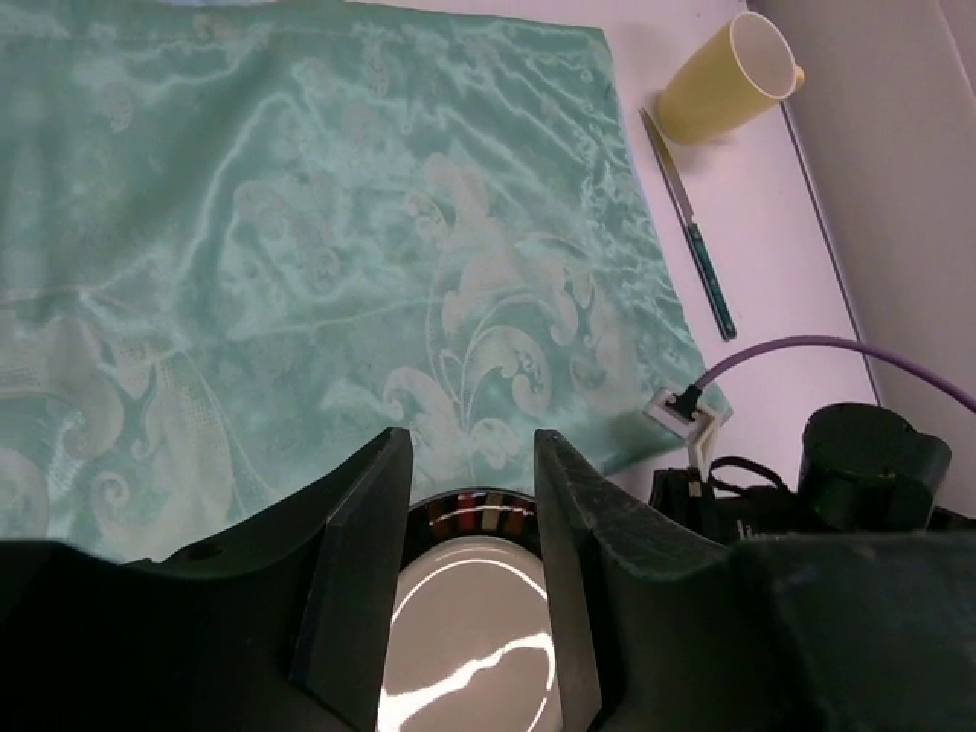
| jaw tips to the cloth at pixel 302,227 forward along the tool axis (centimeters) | 23.2 |
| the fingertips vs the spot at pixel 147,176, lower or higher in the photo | lower |
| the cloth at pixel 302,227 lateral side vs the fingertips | left |
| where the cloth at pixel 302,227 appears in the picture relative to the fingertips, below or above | above |
